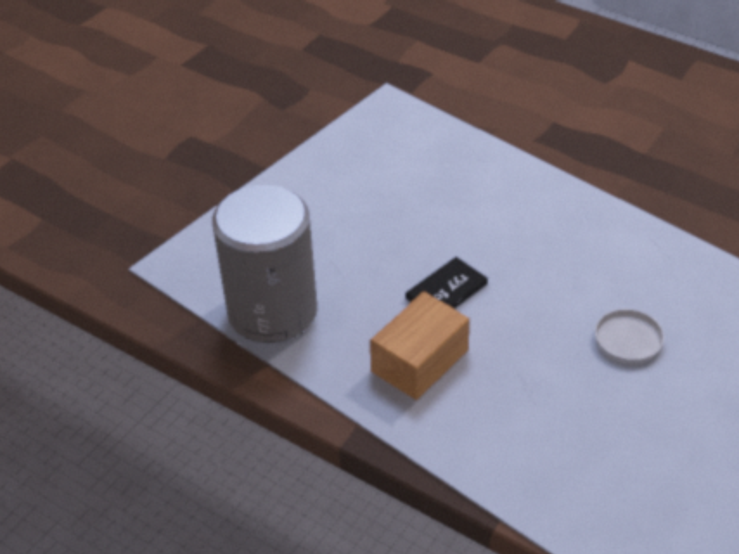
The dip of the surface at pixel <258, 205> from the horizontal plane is 0°.
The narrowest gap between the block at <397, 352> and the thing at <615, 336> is 101 millimeters.
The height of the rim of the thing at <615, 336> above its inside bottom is 7 millimeters.
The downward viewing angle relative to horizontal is 45°.
